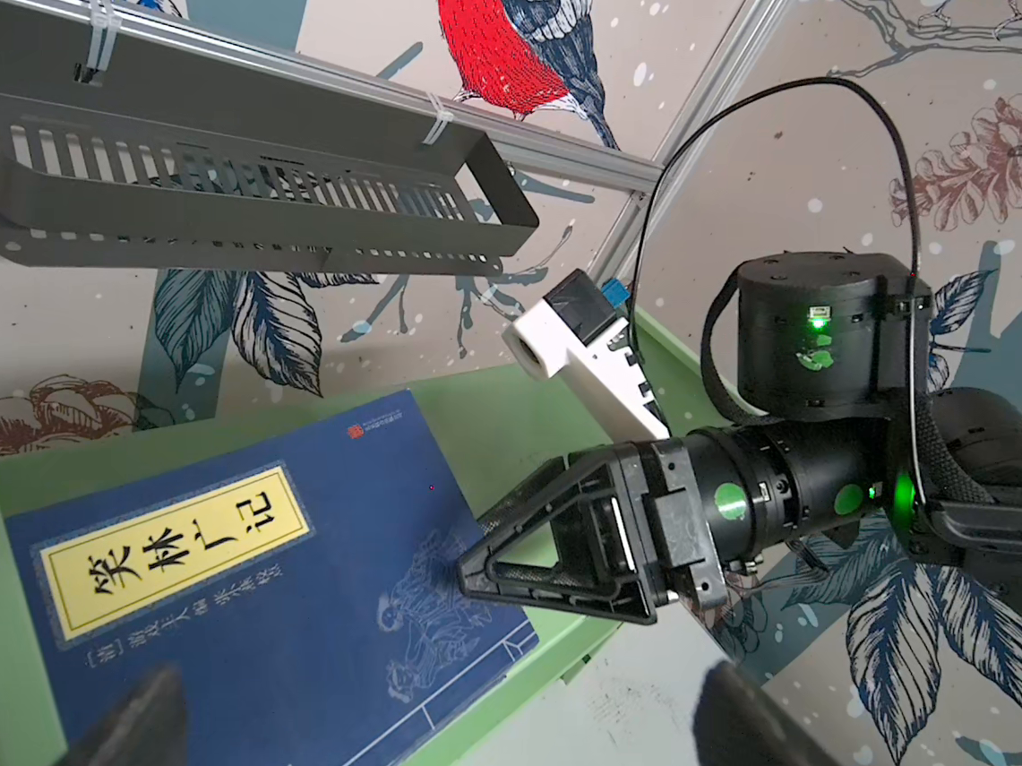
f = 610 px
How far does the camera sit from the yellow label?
Depth: 22.2 centimeters.
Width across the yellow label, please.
About 3.0 centimeters, judging by the image.
